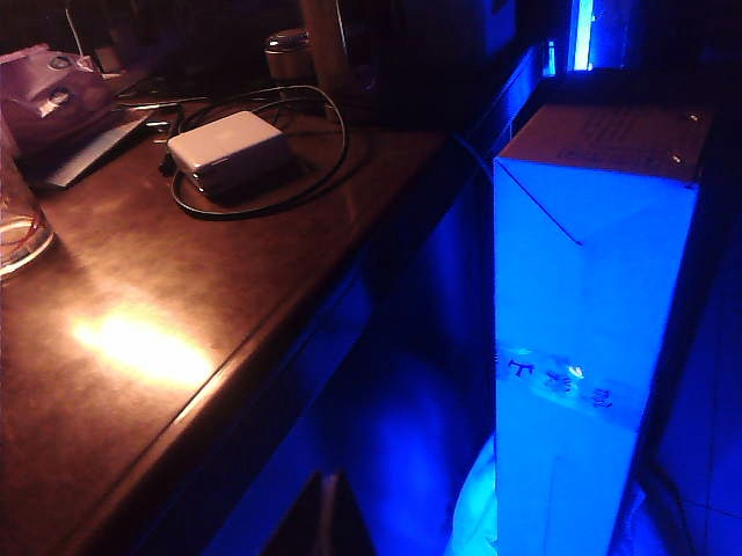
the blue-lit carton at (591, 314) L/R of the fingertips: right
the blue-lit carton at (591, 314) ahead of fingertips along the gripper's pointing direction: 23.6 cm
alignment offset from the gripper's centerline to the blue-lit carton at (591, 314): right 15.1 cm, down 13.0 cm
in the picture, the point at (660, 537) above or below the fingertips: below
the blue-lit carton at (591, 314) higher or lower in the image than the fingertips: higher
